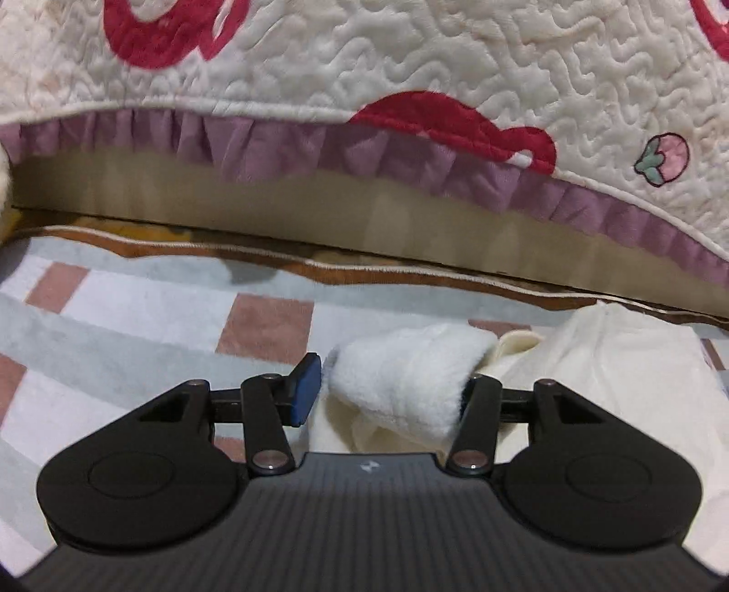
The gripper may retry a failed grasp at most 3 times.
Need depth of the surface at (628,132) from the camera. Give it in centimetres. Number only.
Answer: 22.7
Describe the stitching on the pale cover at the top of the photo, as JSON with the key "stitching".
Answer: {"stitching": "wavy quilted lines"}
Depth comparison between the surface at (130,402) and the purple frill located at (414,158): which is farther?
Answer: purple frill located at (414,158)
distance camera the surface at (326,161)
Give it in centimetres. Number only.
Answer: 26.6
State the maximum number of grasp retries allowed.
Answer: 3 retries
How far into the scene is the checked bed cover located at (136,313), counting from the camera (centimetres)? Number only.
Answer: 23.5
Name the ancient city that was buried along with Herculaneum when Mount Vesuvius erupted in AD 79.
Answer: Pompeii
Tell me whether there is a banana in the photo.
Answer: No, there is no banana in the photo.
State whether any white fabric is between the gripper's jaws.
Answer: Yes, there is white fabric between the gripper's jaws.
